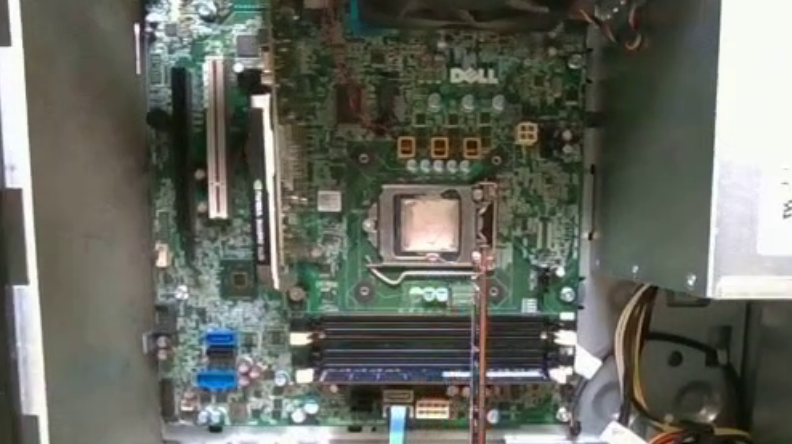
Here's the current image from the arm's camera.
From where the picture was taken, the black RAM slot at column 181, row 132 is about 13.6 in away.
